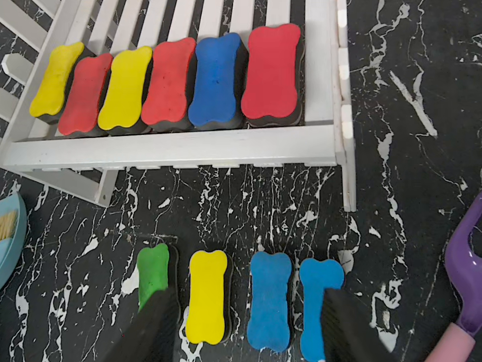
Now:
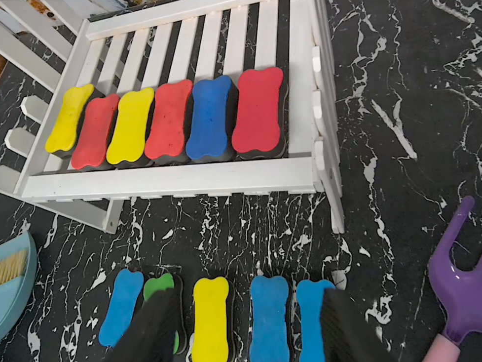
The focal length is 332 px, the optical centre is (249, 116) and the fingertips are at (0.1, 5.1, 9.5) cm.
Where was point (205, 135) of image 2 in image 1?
[210, 99]
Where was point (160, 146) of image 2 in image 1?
[159, 110]
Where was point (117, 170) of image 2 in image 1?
[110, 136]
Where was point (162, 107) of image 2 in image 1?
[161, 68]
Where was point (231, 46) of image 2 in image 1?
[239, 2]
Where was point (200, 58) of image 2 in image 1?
[203, 16]
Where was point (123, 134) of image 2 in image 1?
[116, 97]
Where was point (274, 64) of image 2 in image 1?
[289, 22]
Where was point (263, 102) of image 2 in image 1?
[277, 63]
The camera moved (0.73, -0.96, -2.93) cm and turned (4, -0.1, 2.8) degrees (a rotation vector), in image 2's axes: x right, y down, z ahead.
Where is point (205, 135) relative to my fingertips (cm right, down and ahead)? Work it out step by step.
Same point in image 1: (210, 99)
Lens distortion: small, but non-square pixels can throw off triangulation
Estimated depth ≈ 26.3 cm
Right of the camera = (x − centre x) × depth / focal length = (205 − 249) × 26.3 / 332 = -3.5 cm
Down from the camera = (y − centre y) × depth / focal length = (135 − 116) × 26.3 / 332 = 1.5 cm
From the fingertips = (right, down, depth) − fingertips = (-3.5, 1.5, 26.3) − (0.1, 5.1, 9.5) = (-3.6, -3.6, 16.8) cm
Between the fingers? no
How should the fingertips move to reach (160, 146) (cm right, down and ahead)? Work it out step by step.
Same point in image 1: (159, 110)
Lens distortion: small, but non-square pixels can throw off triangulation
Estimated depth ≈ 27.4 cm
Right of the camera ≈ -7.3 cm
Down from the camera ≈ 2.3 cm
From the fingertips = (right, down, depth) − fingertips = (-7.3, 2.3, 27.4) − (0.1, 5.1, 9.5) = (-7.4, -2.8, 17.9) cm
Between the fingers? no
